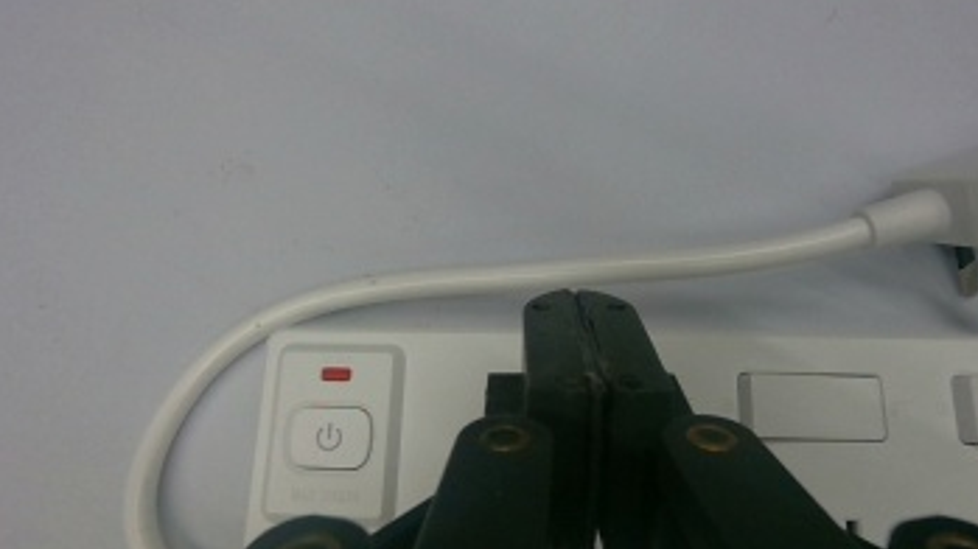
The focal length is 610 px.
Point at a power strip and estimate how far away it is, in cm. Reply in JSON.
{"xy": [914, 424], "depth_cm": 11.9}
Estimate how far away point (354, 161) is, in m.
0.17
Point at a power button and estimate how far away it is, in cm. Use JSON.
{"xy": [329, 429], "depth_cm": 12.8}
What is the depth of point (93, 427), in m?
0.16
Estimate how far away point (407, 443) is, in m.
0.13
